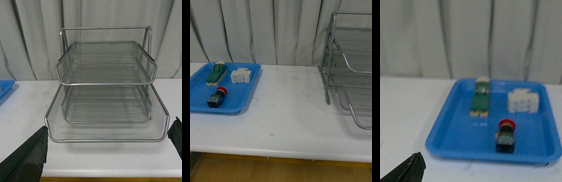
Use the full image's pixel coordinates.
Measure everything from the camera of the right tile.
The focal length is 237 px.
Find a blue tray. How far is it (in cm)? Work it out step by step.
Pixel: (453, 138)
Edge pixels: (438, 116), (555, 125)
Apparent size = sqrt((555 - 438)^2 + (125 - 116)^2) = 117 px
Real size: about 26.0 cm
Distance from the camera = focal length * real size / apparent size = 237 * 26.0 / 117 = 52.7 cm
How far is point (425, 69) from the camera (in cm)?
72.4
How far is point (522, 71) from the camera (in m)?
0.71
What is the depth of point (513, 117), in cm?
59.2
